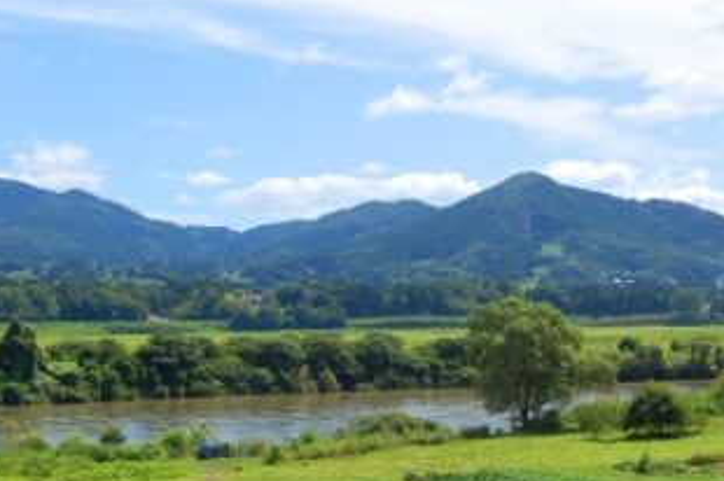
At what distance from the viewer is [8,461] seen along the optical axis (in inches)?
2733

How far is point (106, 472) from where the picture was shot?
213 feet

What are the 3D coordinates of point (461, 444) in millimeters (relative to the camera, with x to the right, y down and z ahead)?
(5265, 10803, 76311)

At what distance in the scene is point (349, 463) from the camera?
69.3 m

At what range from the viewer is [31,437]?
257 ft

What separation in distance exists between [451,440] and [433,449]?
518cm

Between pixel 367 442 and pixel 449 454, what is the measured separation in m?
6.13

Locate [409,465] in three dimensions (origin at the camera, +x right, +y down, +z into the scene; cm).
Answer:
(221, 1030, 6617)

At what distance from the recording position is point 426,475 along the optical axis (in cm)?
6011

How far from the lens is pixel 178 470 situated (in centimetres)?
6613

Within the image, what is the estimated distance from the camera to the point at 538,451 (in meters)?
70.4

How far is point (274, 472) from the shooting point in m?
65.3

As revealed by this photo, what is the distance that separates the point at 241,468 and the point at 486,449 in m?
12.6

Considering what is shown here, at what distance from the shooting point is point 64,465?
2663 inches

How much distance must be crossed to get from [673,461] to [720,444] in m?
8.39

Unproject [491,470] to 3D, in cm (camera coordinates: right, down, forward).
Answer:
(543, 961, 6029)
